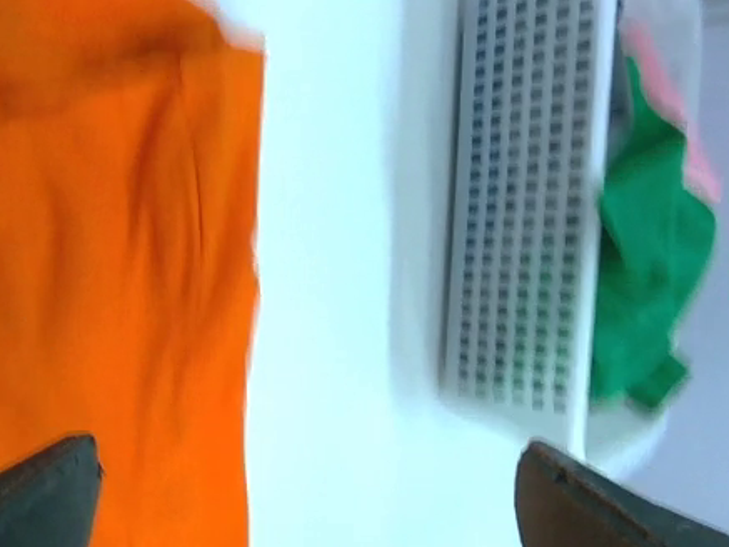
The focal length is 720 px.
> Would the NumPy slice img[:, img.shape[1] // 2:] include the cloth at pixel [663, 184]?
Options: yes | no
yes
> Swinging the camera to the left, is the cloth at pixel [663, 184] lost from view earlier or later than the middle of the current shot?
Options: earlier | later
earlier
